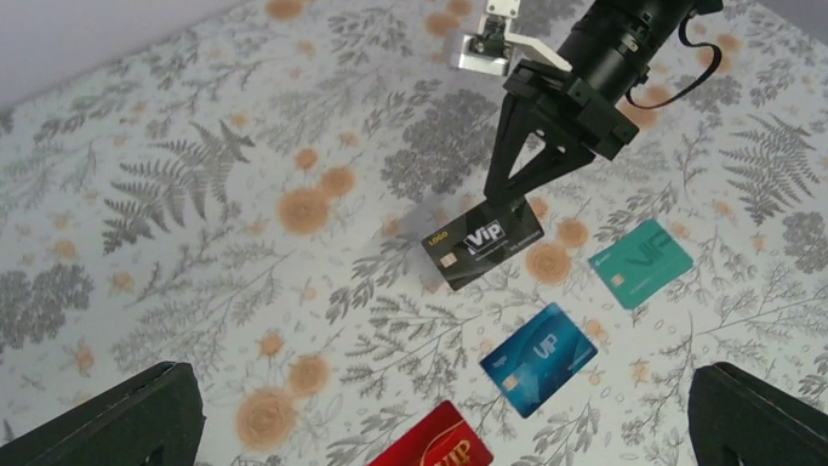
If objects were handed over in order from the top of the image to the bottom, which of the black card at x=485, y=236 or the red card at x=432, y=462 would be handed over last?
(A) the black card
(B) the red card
(B)

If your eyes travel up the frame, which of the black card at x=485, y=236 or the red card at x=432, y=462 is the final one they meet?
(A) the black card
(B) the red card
(A)

